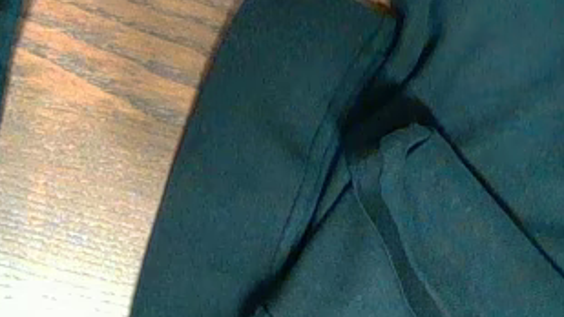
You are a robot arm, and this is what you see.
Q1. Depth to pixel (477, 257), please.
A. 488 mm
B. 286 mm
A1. B

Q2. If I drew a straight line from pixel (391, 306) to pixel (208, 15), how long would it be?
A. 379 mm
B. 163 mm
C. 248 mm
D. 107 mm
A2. B

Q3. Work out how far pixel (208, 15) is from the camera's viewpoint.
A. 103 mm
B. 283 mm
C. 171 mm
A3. B

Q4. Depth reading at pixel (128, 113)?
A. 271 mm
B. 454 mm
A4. A

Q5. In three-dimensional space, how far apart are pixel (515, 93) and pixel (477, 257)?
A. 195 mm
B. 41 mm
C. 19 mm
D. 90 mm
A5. D

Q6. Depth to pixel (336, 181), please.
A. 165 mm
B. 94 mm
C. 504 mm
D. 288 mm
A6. D

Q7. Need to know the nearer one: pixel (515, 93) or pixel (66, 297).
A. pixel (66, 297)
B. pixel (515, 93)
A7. A

